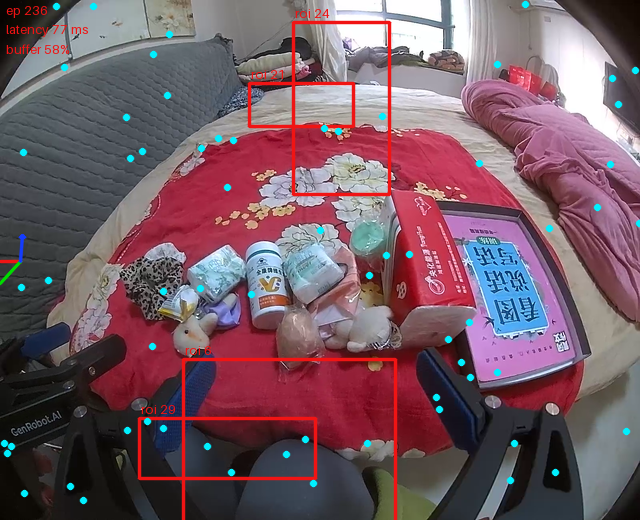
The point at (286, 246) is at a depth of 14 inches.
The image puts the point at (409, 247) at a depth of 9 inches.
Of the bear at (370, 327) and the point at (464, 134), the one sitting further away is the point at (464, 134).
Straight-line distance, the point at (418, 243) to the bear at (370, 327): 4 inches.
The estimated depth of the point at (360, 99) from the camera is 40 inches.
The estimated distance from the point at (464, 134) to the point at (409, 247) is 32 inches.
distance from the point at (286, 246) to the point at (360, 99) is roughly 44 inches
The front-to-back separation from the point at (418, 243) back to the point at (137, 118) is 14 inches.
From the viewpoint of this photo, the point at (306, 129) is 24 inches away.
